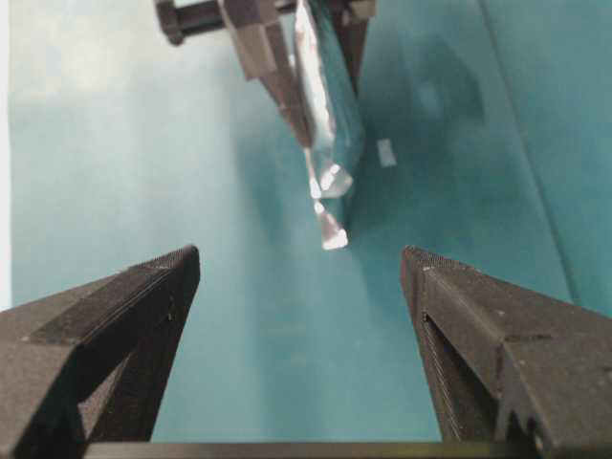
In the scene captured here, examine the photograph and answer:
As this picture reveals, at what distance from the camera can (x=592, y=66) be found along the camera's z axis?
0.406m

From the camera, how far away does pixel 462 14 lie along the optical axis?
0.423 metres

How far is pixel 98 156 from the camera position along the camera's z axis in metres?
0.405

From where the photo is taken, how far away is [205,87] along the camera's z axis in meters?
0.416

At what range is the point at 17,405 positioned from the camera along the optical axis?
7.9 cm

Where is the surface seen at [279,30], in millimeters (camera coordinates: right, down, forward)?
(-12, -108, 322)

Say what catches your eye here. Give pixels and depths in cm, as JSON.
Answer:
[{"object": "bag", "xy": [330, 125], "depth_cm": 26.9}, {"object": "small white tag", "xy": [387, 154], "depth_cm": 39.4}]

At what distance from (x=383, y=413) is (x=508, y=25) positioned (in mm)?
269

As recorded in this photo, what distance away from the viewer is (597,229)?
14.61 inches

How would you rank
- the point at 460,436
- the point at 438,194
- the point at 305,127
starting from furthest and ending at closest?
1. the point at 438,194
2. the point at 305,127
3. the point at 460,436

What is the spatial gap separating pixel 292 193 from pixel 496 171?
12.8 centimetres

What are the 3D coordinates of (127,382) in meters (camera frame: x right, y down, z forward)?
(-0.035, 0.029, 0.124)

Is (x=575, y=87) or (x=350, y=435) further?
(x=575, y=87)

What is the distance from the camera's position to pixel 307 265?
37.4 centimetres

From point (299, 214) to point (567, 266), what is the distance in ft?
0.530

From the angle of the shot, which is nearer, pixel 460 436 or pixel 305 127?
pixel 460 436

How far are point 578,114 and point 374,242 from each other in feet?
0.513

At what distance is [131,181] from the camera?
39.8 cm
